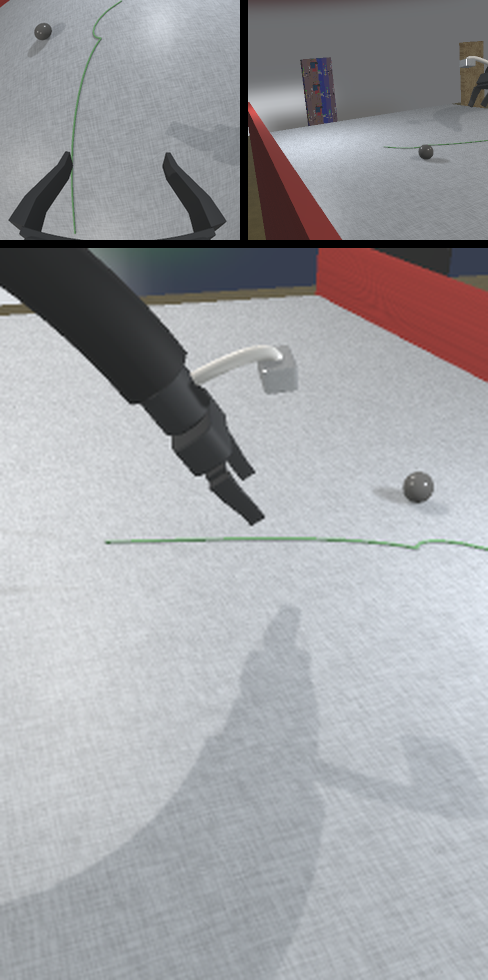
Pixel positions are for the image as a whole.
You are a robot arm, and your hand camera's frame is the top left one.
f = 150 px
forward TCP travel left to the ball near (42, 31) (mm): 200
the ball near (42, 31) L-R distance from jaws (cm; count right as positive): -15.3
